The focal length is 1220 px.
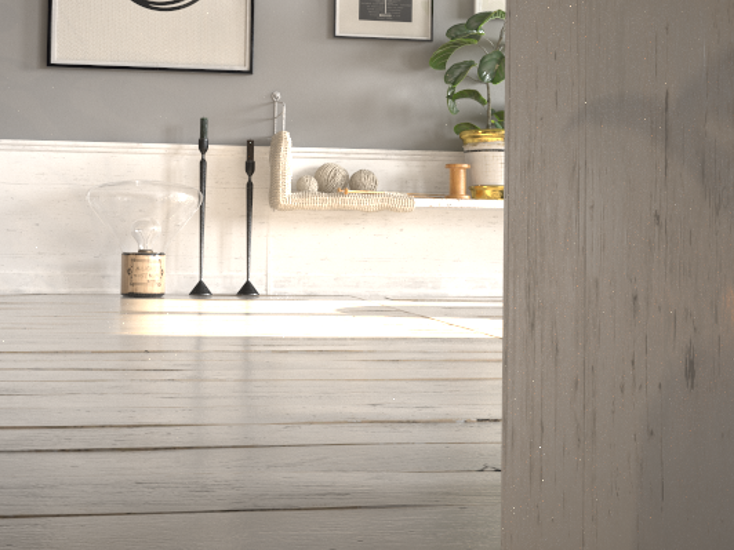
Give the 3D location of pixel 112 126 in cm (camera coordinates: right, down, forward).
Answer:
(-101, -59, 479)

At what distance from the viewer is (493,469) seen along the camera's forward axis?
1252 millimetres

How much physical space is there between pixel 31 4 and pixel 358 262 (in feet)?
5.43

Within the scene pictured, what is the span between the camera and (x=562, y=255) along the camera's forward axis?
0.80 m

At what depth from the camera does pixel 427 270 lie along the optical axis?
5045 mm

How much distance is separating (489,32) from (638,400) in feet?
14.9

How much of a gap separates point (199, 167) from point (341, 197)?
626 mm

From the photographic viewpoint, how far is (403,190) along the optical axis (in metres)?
5.01

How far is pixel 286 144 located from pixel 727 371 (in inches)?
161

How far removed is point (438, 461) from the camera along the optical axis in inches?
50.7

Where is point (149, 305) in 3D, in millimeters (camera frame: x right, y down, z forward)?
(-715, 99, 4018)

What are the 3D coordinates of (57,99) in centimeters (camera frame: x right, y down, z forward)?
(-122, -69, 474)

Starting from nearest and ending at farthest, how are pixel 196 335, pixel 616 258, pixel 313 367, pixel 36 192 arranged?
pixel 616 258 → pixel 313 367 → pixel 196 335 → pixel 36 192

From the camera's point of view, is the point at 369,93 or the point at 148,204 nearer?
the point at 148,204

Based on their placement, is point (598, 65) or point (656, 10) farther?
point (598, 65)

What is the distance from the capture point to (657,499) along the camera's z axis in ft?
2.16

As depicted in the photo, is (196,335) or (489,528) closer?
(489,528)

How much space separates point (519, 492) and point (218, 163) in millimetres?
4089

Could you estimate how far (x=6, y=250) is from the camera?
4.72 m

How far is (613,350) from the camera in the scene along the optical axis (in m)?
0.72

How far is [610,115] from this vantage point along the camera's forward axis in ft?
2.35

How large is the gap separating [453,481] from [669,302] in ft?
1.89

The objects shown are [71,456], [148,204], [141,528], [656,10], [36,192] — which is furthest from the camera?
[36,192]
